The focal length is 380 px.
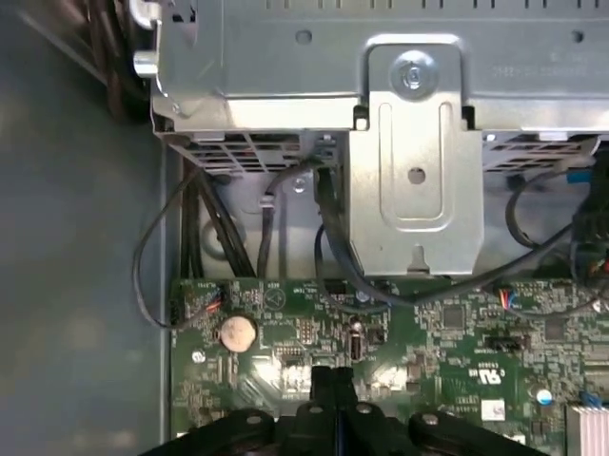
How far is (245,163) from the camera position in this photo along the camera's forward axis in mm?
200

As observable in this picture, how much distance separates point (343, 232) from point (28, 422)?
0.115 m

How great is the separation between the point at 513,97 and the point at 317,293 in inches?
5.31

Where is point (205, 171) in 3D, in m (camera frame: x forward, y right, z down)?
(0.219, -0.056, -0.035)

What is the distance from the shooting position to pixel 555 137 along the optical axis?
143mm

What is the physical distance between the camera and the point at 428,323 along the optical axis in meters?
0.215

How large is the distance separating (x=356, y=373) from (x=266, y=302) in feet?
0.214

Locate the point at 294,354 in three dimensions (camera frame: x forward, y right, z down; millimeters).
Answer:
(215, -4, 70)

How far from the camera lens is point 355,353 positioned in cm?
20.2

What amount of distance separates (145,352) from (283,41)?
15.9 centimetres

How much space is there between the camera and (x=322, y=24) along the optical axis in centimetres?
13.7

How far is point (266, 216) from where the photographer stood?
232 millimetres

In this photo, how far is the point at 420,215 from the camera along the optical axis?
13.5cm

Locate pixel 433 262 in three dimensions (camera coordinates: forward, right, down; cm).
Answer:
(13.5, 4.7, 1.1)

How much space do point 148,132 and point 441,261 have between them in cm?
15.4

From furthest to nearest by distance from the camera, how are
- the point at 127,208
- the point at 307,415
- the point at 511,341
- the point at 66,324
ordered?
the point at 511,341, the point at 127,208, the point at 66,324, the point at 307,415

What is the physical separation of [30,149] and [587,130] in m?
0.188

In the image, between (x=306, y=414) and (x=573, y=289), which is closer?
(x=306, y=414)

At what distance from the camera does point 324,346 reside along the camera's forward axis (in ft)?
0.707

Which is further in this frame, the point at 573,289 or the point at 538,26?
the point at 573,289

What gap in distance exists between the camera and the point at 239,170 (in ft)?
0.711

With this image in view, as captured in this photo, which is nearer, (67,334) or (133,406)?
(67,334)

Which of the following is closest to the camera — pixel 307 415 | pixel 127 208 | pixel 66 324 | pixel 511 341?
pixel 307 415
